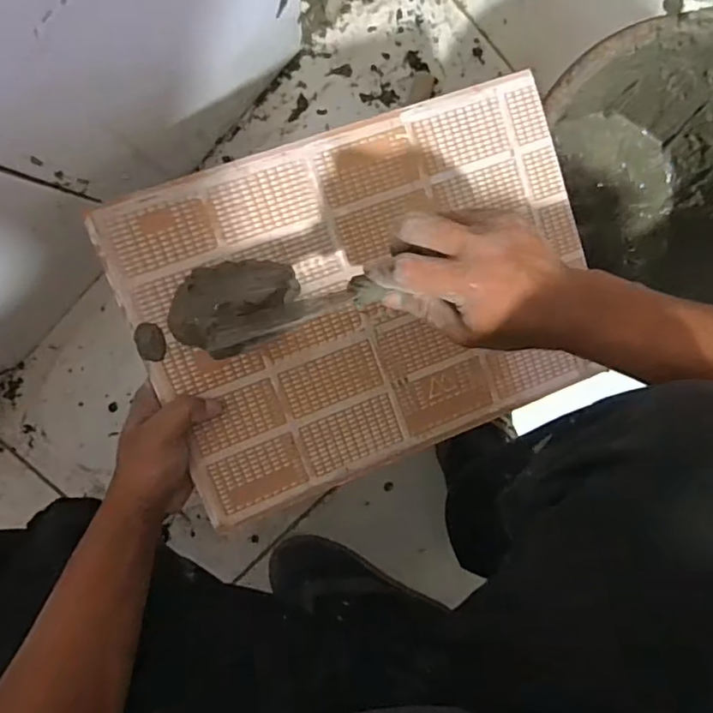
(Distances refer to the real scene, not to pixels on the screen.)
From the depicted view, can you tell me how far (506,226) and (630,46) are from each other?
0.828 ft

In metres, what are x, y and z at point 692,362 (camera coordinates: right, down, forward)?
(0.183, 0.003, 0.312)

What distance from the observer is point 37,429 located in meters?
0.66

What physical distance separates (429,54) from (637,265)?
0.33m

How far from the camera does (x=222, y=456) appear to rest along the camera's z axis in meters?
0.42

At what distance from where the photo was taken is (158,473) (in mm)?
383

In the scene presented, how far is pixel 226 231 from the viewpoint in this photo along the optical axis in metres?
0.41

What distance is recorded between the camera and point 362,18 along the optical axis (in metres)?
0.61

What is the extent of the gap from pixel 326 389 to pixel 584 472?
21.0 centimetres

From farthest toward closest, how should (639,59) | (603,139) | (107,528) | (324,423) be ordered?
(603,139) → (639,59) → (324,423) → (107,528)

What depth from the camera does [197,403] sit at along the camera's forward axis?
0.39 meters

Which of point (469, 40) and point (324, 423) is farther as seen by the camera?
point (469, 40)

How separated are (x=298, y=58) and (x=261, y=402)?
0.40 m

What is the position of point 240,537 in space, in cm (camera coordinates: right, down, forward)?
(-13.8, 21.5, 67.9)

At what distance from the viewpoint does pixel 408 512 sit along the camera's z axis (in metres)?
0.74

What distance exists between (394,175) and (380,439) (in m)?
0.20

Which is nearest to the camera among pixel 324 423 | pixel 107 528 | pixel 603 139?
pixel 107 528

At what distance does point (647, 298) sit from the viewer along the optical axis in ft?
1.07

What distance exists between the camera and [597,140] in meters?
0.60

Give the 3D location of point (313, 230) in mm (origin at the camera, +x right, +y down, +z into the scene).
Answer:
(-32, -92, 418)

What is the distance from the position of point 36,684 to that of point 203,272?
0.886ft

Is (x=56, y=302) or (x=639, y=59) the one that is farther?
(x=56, y=302)

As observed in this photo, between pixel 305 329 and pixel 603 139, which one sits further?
pixel 603 139
